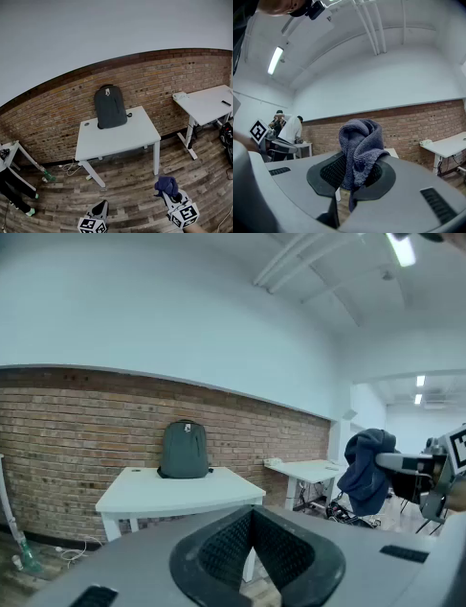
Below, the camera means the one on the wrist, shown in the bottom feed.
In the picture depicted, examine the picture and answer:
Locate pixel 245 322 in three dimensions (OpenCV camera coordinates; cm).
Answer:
(10.0, -93.8, 126.6)

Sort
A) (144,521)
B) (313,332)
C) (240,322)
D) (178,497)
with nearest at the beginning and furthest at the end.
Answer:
(178,497) < (144,521) < (240,322) < (313,332)

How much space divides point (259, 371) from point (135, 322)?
1.087 meters

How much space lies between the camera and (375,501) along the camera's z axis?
0.543ft

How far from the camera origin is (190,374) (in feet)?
3.395

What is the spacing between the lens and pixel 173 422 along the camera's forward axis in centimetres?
107.1

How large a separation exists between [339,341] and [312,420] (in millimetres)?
1834

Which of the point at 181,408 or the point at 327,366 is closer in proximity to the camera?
the point at 181,408

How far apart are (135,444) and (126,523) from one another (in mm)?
633

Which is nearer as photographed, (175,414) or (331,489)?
(175,414)

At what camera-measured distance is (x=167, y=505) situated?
0.515 metres

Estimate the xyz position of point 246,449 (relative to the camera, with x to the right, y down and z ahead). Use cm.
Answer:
(13.9, 29.5, 138.1)

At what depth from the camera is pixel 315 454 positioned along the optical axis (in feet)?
6.225

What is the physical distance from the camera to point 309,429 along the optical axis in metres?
1.842

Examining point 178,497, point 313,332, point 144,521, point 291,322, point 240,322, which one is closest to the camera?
point 178,497

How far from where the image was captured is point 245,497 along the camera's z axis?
66.6 cm

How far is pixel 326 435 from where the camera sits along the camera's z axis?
2063 mm

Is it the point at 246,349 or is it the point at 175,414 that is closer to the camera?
the point at 175,414

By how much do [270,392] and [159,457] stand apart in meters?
1.122

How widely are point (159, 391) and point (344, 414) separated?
8.202ft

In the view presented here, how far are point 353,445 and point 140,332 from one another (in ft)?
4.262

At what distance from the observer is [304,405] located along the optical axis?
1589mm

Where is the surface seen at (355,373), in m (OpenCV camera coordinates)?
(2.027, -0.848, 1.904)
